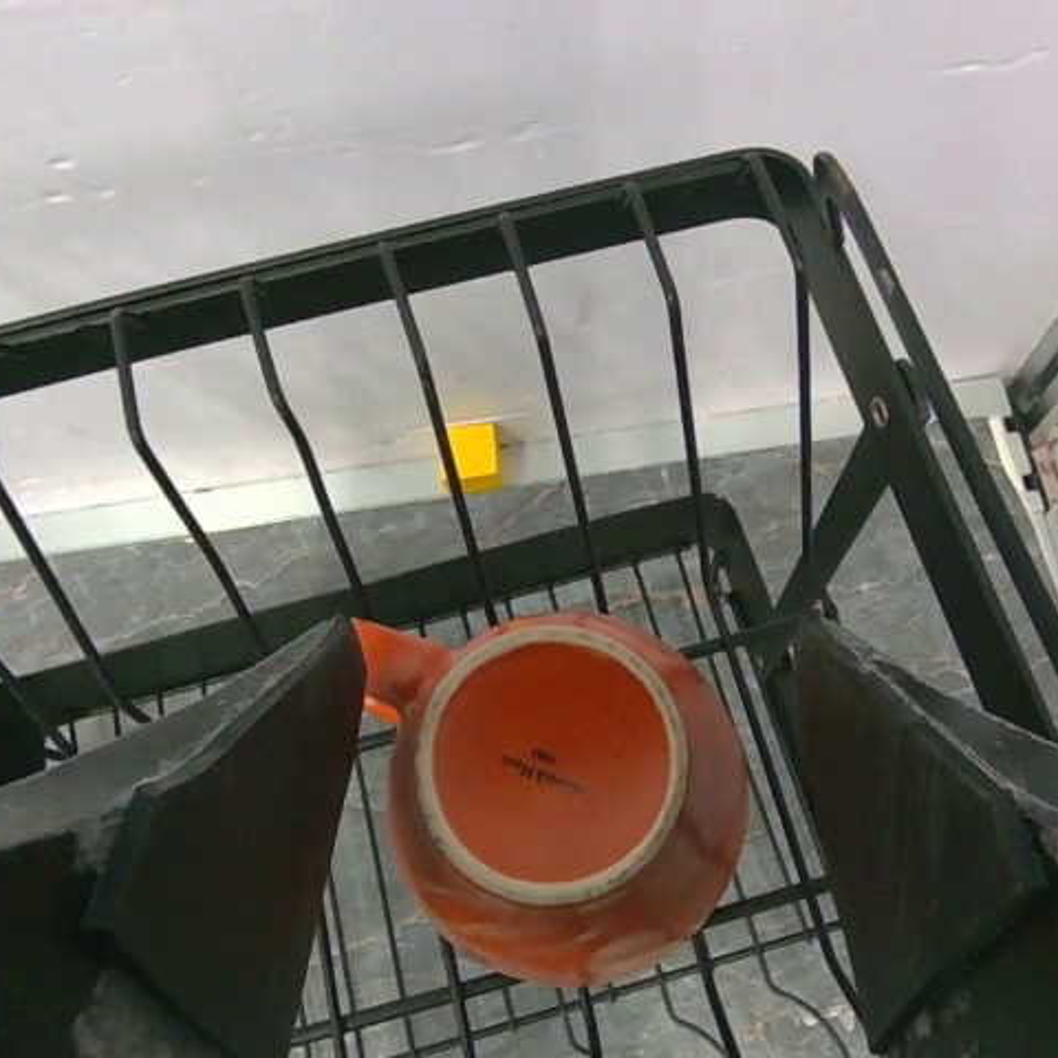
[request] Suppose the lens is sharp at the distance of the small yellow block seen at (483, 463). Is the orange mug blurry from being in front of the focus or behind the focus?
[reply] In front of the focus.
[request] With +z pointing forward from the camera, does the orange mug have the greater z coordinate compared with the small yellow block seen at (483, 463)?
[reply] No.
